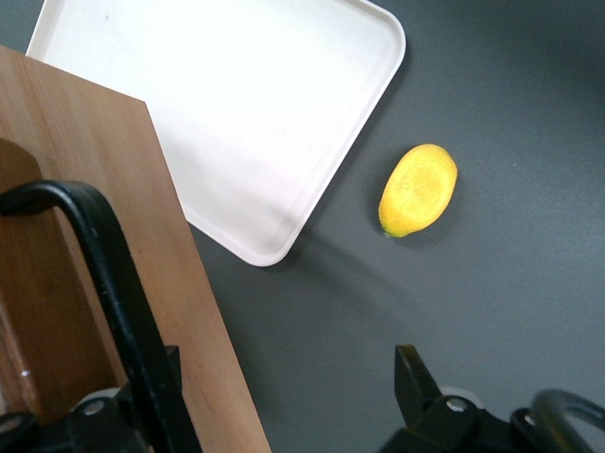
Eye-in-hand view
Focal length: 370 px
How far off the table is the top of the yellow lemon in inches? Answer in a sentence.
The top of the yellow lemon is 1.6 in above the table.
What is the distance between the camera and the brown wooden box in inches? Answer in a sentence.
The range from the camera to the brown wooden box is 4.7 in.
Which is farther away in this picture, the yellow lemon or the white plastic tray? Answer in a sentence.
When the yellow lemon and the white plastic tray are compared by camera distance, the farther is the white plastic tray.
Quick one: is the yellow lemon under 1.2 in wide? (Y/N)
N
